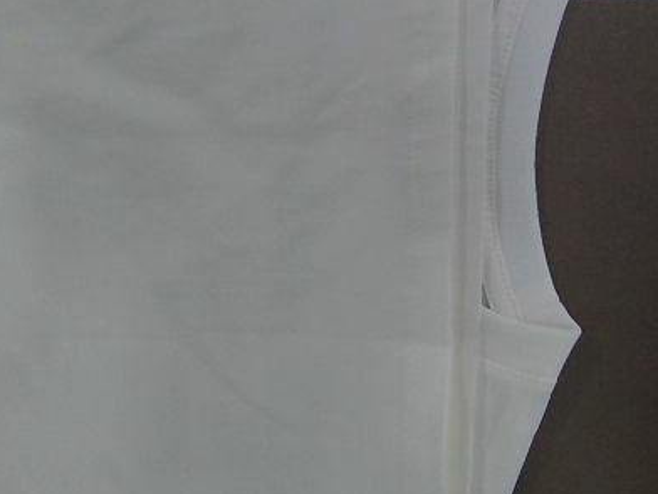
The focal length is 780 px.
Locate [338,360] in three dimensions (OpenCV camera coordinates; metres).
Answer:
(0.004, 0.047, 0.324)

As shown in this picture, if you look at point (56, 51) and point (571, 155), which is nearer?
point (571, 155)

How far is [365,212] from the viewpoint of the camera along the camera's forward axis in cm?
32.7

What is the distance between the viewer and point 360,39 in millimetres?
333

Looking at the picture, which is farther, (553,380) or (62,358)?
(62,358)

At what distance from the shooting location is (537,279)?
319 mm

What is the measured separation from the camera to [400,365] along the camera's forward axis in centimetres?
32.1

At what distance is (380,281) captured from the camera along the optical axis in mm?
324

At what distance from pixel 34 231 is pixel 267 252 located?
0.337 ft

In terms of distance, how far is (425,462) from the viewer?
317 mm

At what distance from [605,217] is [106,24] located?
230 mm

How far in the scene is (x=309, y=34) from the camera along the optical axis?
0.336 m

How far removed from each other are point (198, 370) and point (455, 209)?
0.420 feet

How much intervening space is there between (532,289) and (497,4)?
12.2 cm

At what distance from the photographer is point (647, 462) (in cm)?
31.0

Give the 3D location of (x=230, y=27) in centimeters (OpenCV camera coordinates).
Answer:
(-4.2, -9.5, 34.0)

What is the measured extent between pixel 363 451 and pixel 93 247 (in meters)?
0.144

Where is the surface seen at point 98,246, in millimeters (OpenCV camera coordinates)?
(-99, 0, 340)

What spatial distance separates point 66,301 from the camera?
0.340 metres

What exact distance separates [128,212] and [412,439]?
0.154 m
